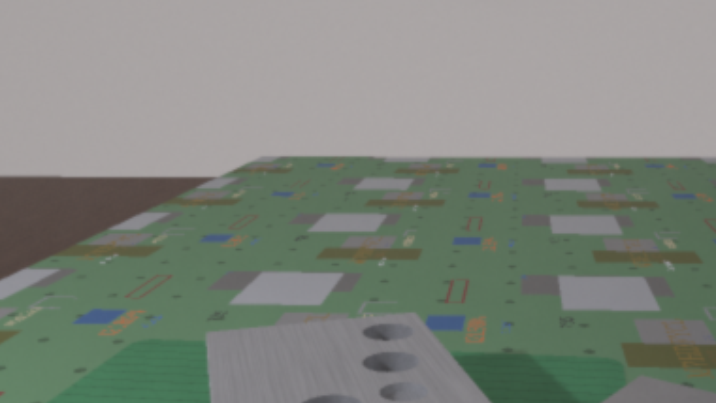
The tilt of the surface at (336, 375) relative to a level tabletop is 0°.
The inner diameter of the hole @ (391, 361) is 1.0 inches.
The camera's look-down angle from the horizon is 11°.
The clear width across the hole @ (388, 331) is 1.0 inches.
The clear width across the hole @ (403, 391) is 0.8 inches.
